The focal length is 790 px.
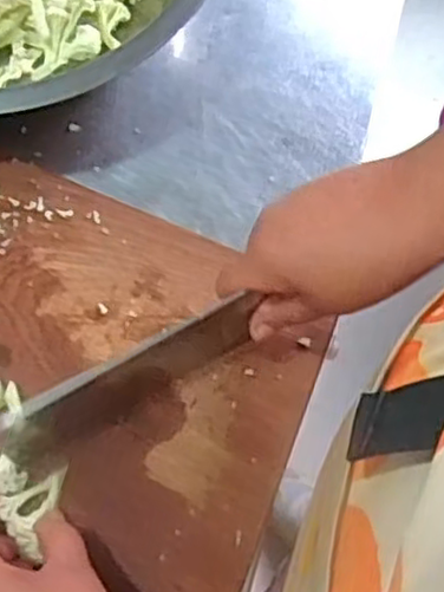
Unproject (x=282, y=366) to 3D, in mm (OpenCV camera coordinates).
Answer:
(38, 43, 521)

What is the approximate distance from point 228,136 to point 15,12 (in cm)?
18.5

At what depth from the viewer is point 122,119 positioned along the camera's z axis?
59.1 centimetres

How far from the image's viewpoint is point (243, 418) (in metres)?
0.510

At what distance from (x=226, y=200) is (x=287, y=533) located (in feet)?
2.573

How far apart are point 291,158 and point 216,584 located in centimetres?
30.0

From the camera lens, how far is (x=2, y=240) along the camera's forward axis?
52.3 cm

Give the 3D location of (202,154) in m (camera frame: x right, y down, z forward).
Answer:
(-0.015, -0.108, 0.593)

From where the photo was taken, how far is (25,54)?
22.82 inches

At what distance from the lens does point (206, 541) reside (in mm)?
492

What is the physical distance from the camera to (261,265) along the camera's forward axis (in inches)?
16.68

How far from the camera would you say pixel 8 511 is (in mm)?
470

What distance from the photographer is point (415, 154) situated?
16.02 inches

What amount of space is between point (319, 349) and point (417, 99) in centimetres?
108.8

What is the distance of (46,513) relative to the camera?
46.6 centimetres

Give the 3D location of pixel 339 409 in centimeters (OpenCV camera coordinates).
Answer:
(17.4, 16.6, 125.1)
